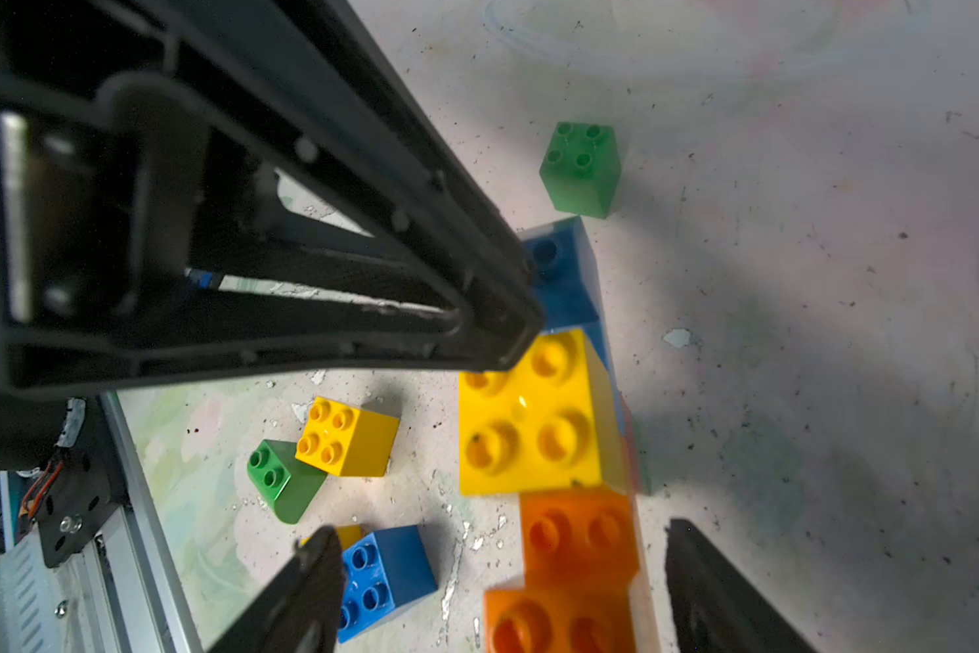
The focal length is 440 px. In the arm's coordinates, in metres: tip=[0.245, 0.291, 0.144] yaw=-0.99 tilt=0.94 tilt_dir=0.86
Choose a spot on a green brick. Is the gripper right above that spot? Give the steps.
Green brick: pixel (285, 481)
Going straight down, the gripper lands at: (513, 539)
Error right in the picture ≈ -0.164 m
Error up in the picture ≈ 0.018 m
Picture right, in the arm's axes = (cos(yaw), sin(yaw)) = (cos(-0.99), sin(-0.99)) = (0.549, -0.836)
Picture up, in the arm's axes = (-sin(yaw), cos(yaw)) = (0.836, 0.549)
Move = error right × picture right + error up × picture up = -0.164 × (0.549, -0.836) + 0.018 × (0.836, 0.549) = (-0.075, 0.147) m
Target = tip + move = (0.245, 0.291) + (-0.075, 0.147) = (0.170, 0.438) m
Length of the move = √((-0.075)² + 0.147²) = 0.165 m
Lined up (within 0.02 m)? 0.165 ≥ 0.02, so no
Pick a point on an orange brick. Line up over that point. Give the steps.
Orange brick: pixel (574, 525)
Going straight down, the gripper lands at: (513, 539)
Error right in the picture ≈ 0.014 m
Error up in the picture ≈ 0.004 m
Picture right, in the arm's axes = (cos(yaw), sin(yaw)) = (cos(-0.99), sin(-0.99)) = (0.549, -0.836)
Picture up, in the arm's axes = (-sin(yaw), cos(yaw)) = (0.836, 0.549)
Move = error right × picture right + error up × picture up = 0.014 × (0.549, -0.836) + 0.004 × (0.836, 0.549) = (0.011, -0.010) m
Target = tip + move = (0.245, 0.291) + (0.011, -0.010) = (0.256, 0.281) m
Length of the move = √(0.011² + (-0.010)²) = 0.015 m
Lined up before the move (within 0.02 m)? 0.015 < 0.02, so yes
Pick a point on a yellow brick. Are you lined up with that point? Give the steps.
Yellow brick: pixel (347, 437)
Going straight down, the gripper lands at: (513, 539)
Error right in the picture ≈ -0.116 m
Error up in the picture ≈ 0.037 m
Picture right, in the arm's axes = (cos(yaw), sin(yaw)) = (cos(-0.99), sin(-0.99)) = (0.549, -0.836)
Picture up, in the arm's axes = (-sin(yaw), cos(yaw)) = (0.836, 0.549)
Move = error right × picture right + error up × picture up = -0.116 × (0.549, -0.836) + 0.037 × (0.836, 0.549) = (-0.033, 0.117) m
Target = tip + move = (0.245, 0.291) + (-0.033, 0.117) = (0.212, 0.408) m
Length of the move = √((-0.033)² + 0.117²) = 0.122 m
Lined up (within 0.02 m)? 0.122 ≥ 0.02, so no
